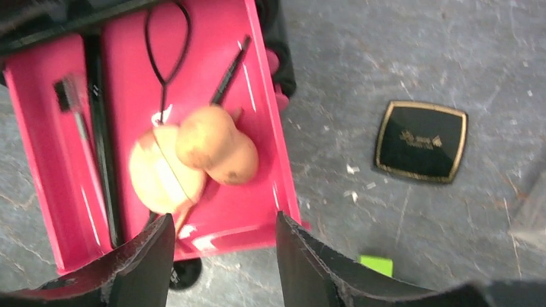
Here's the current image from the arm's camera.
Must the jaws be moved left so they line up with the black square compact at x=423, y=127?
No
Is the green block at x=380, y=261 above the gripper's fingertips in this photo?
No.
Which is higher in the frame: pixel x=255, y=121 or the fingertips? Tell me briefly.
Pixel x=255, y=121 is higher in the frame.
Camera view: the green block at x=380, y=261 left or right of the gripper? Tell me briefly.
Right for the green block at x=380, y=261.
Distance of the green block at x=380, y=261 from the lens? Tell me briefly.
26.6 centimeters.
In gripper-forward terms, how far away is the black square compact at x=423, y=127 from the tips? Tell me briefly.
12.9 centimeters ahead.
